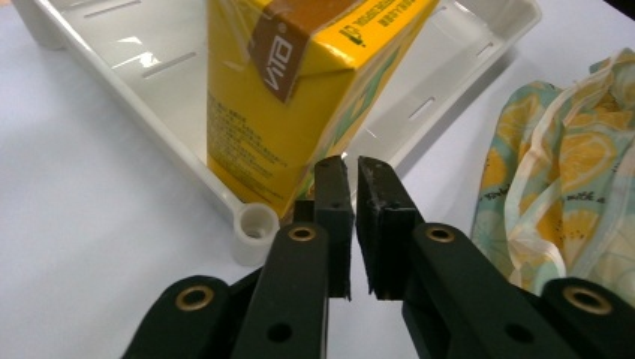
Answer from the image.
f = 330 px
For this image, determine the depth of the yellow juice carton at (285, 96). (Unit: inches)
3.2 in
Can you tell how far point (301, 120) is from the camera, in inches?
3.3 in
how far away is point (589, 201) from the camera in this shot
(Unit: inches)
5.9 in
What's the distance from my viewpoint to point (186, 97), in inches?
7.2 in
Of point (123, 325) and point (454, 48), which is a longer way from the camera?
point (454, 48)
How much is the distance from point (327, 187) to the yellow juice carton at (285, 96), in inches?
1.0 in
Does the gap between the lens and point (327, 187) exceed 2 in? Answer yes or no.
yes
